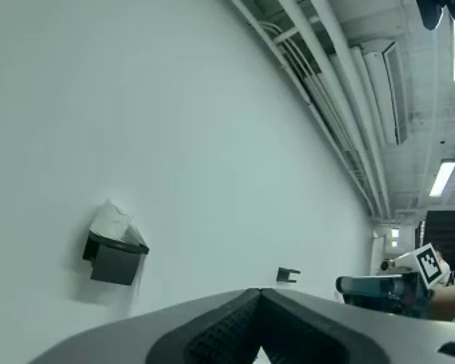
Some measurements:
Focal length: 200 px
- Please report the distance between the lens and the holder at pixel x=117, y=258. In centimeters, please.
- Estimated at 53.9 centimeters.
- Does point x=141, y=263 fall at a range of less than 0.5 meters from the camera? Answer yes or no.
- No.
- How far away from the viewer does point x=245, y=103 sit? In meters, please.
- I'd estimate 1.147 meters.
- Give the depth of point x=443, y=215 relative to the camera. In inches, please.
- Estimated at 106.3 inches.
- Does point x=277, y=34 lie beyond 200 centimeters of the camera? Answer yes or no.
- No.
